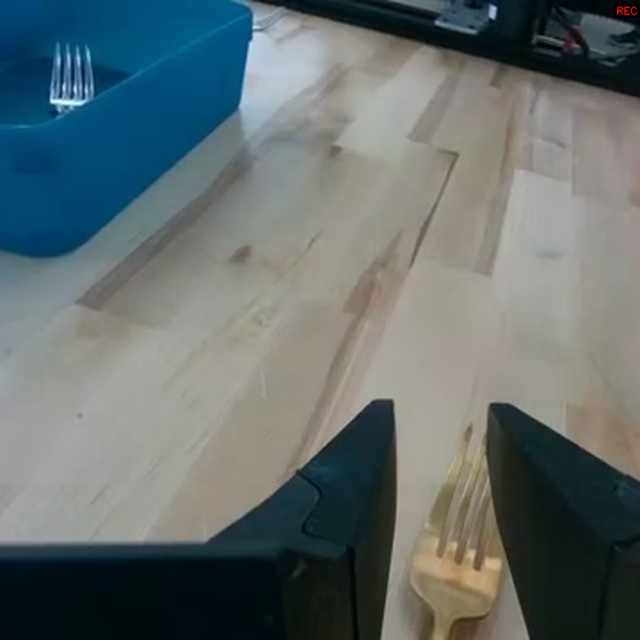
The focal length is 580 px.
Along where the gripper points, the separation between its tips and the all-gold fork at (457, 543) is 5.4 cm.
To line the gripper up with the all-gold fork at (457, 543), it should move 1.1 cm right and 7.4 cm down.
